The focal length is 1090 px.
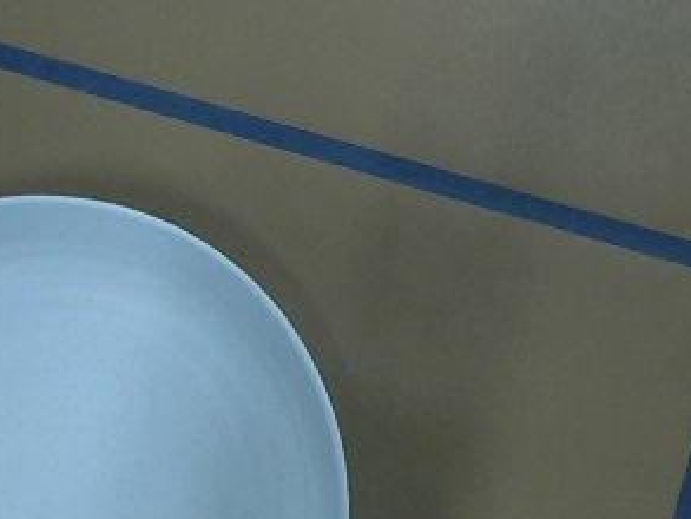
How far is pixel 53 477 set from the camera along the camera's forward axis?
420 millimetres

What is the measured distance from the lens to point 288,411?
40.3 centimetres

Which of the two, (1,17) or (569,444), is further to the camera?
(1,17)

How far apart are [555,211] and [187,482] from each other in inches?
6.78

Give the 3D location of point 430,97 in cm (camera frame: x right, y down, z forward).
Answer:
(3.4, -6.4, 43.2)

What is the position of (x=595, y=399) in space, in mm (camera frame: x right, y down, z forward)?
(94, 53, 404)

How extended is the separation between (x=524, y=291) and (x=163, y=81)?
0.166m

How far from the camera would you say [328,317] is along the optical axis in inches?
16.64

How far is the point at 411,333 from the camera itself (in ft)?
1.370

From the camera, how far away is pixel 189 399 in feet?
1.374

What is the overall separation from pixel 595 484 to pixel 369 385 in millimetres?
93

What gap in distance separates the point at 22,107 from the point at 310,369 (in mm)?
163

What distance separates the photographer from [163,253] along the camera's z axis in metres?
0.412

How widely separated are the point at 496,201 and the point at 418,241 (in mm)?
34

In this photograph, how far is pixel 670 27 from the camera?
426mm

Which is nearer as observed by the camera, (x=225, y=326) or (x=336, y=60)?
(x=225, y=326)

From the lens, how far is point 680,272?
408 millimetres

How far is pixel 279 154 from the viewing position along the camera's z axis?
0.436 meters

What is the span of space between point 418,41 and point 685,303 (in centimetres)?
14.8

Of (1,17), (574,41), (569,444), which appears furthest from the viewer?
(1,17)

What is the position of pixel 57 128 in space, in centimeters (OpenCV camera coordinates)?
(-11.3, -5.2, 44.8)

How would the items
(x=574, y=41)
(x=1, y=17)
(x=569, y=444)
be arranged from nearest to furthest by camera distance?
(x=569, y=444) → (x=574, y=41) → (x=1, y=17)
